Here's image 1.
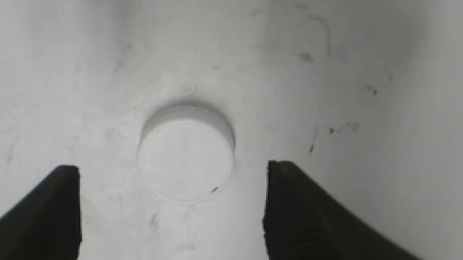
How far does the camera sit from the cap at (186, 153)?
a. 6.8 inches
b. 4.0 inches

a

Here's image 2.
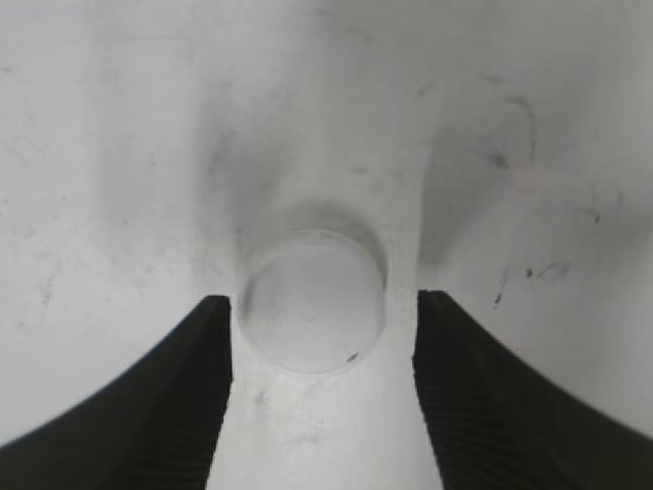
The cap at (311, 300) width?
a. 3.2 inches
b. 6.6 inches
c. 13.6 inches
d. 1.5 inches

d

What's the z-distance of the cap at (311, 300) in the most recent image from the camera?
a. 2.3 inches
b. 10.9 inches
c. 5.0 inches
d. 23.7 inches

c

